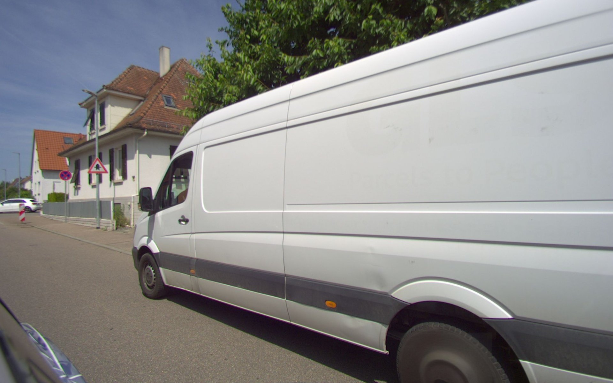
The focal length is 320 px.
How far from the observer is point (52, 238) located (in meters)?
12.3

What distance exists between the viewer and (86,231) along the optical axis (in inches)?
558

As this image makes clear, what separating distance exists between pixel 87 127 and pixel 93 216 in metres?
7.39

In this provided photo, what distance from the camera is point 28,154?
40.7m

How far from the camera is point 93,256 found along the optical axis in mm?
8485

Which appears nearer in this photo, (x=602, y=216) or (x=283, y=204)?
(x=602, y=216)

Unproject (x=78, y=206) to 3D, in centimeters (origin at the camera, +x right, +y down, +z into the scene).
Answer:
(-1233, 89, 1762)

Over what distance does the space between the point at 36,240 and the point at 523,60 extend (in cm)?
1509

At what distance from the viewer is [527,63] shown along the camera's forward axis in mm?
1776

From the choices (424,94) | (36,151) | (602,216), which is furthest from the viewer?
(36,151)

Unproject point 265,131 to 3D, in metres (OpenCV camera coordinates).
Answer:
(-0.36, -0.57, 3.17)

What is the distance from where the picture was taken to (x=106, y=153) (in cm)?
1755

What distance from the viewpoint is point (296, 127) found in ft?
9.49

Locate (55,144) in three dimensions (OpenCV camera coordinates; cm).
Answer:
(-3076, -558, 3971)

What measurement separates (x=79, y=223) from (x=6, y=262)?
35.0 ft

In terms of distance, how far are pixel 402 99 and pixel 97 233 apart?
1478 cm

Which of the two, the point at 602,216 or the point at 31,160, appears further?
the point at 31,160

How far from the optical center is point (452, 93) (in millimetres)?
2039

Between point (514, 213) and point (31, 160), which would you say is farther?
point (31, 160)

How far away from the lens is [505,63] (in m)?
1.85

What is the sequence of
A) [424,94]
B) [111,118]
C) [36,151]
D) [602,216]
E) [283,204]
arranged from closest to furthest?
[602,216] → [424,94] → [283,204] → [111,118] → [36,151]

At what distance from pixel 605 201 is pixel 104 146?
67.8 ft

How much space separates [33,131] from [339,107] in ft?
164
